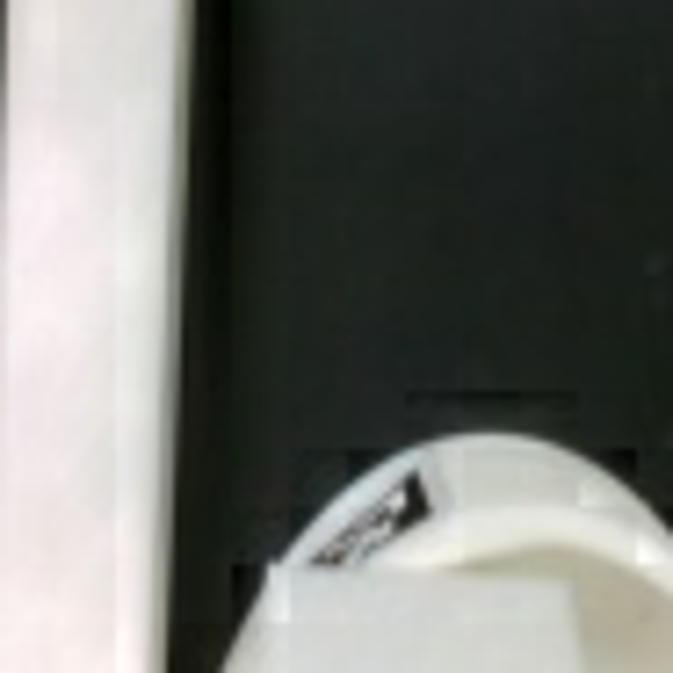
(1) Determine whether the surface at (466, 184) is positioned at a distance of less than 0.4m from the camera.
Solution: yep
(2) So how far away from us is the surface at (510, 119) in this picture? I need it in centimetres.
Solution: 17.5cm
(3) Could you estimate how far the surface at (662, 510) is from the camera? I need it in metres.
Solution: 0.179m
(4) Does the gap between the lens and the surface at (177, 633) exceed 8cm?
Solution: yep
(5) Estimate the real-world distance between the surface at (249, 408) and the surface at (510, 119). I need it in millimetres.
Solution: 47mm
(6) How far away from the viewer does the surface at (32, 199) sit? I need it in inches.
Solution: 5.6in
